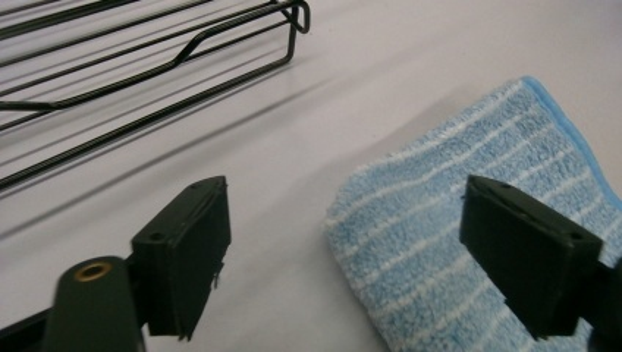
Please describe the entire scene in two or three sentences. A light-blue cloth with white stripes lies on a pale, smooth surface at the lower right. A black wire rack extends into view from the upper left. The two dark jaws of a gripper are visible in the lower part of the photograph, with the right jaw overlapping the view of the cloth.
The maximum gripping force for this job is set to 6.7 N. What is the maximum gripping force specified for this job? The maximum gripping force is 6.7 N.
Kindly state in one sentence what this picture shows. The picture shows the dark jaws of a gripper above a pale surface on which there are a striped light-blue cloth and a black wire rack.
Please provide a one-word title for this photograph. Tabletop
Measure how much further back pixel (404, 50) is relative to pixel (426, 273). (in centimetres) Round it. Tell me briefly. Pixel (404, 50) is farther from the camera than pixel (426, 273) by 10 cm.
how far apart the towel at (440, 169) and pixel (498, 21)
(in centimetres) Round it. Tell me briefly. The distance from the towel at (440, 169) to pixel (498, 21) is 19 cm.
